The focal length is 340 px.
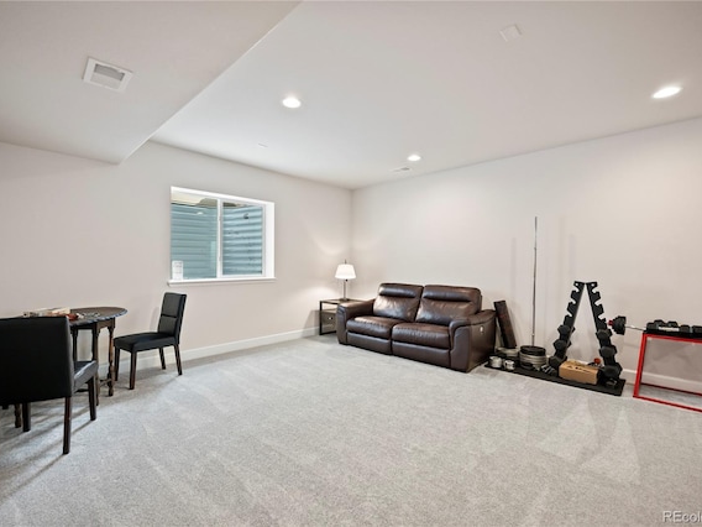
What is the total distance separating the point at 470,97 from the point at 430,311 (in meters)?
2.82

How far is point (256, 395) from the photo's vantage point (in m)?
3.14

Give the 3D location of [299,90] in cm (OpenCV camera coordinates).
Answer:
(-41, -138, 274)

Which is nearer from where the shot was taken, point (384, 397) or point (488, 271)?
point (384, 397)

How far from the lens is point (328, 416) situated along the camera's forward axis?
2727 mm

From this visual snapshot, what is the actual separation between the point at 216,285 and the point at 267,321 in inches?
38.4

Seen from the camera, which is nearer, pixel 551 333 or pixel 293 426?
pixel 293 426

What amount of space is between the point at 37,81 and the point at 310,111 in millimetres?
1892

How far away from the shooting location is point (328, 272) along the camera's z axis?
19.9ft

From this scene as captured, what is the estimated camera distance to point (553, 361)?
371 cm

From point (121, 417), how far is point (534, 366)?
4.06m

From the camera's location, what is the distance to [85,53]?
5.95 ft

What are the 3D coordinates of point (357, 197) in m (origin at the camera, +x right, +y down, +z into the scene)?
(0.12, -1.24, 6.42)

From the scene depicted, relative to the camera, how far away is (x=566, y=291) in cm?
405

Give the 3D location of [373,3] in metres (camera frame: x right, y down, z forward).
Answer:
(0.12, -1.37, 1.81)

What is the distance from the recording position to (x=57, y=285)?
11.1ft

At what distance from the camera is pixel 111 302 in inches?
146

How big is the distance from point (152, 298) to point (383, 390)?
285 cm

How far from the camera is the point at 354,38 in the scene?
2.10 metres

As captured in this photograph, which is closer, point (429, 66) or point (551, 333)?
point (429, 66)

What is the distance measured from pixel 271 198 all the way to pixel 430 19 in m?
3.69

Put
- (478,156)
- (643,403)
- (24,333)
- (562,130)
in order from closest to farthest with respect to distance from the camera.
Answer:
(24,333), (643,403), (562,130), (478,156)

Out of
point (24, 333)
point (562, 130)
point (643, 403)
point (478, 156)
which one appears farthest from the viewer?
point (478, 156)
